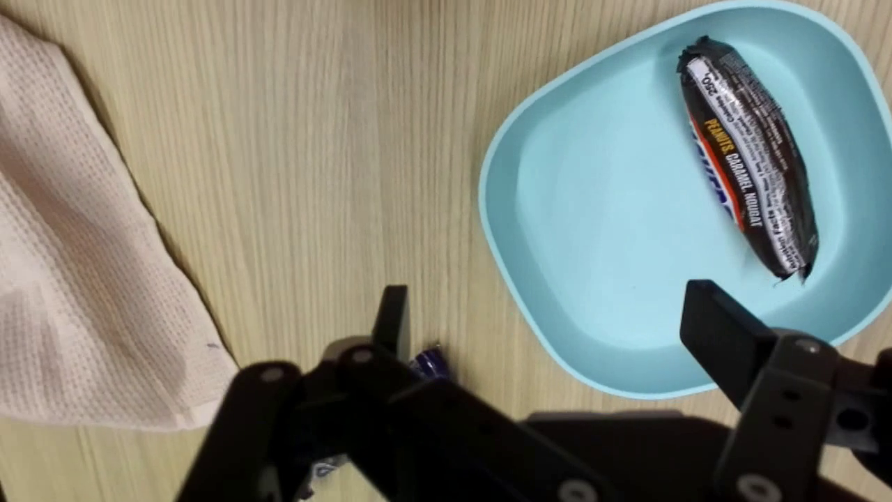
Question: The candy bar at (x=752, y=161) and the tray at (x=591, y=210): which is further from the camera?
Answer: The tray

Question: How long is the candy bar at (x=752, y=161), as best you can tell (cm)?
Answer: 13 centimeters

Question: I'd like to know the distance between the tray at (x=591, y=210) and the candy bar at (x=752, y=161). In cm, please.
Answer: 8 centimeters

